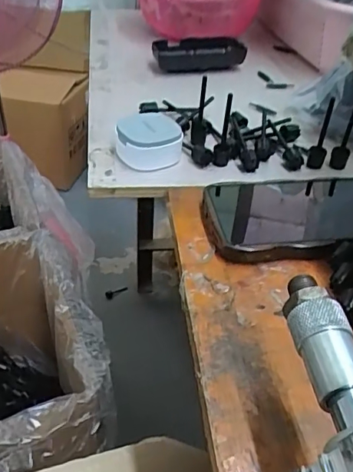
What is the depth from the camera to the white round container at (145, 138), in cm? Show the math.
Opposite edges: (115, 141), (182, 141)
Physical size across the line of sight ≈ 5.9 cm
Apparent size = 182 − 115 = 67 px
Focal length ≈ 500 px
Distance from the camera = focal length × physical size ÷ apparent size = 500 × 5.9 ÷ 67 = 44.0 cm
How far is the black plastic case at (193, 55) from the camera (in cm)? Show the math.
Opposite edges: (153, 56), (247, 52)
Physical size across the line of sight ≈ 11.1 cm
Apparent size = √((247 − 153)² + (56 − 52)²) = 94 px
Distance from the camera = focal length × physical size ÷ apparent size = 500 × 11.1 ÷ 94 = 59.0 cm
